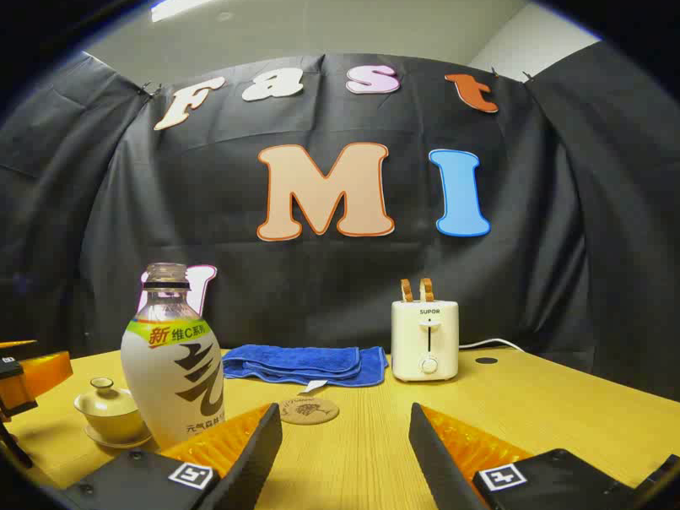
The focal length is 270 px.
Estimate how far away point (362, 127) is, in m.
0.625
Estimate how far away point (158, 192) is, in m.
0.652
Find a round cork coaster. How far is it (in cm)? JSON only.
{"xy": [309, 409], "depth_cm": 33.3}
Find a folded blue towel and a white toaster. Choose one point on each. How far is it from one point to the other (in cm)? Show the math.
Folded blue towel: pixel (304, 362), depth ≈ 52.5 cm
White toaster: pixel (425, 339), depth ≈ 41.7 cm
Offset in the image plane ≈ 22.7 cm
Depth offset = 52.5 - 41.7 = 10.8 cm
Straight-line distance = √(offset in the image plane² + depth offset²) = √(22.7² + 10.8²) = 25.1 cm
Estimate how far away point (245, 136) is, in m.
0.650
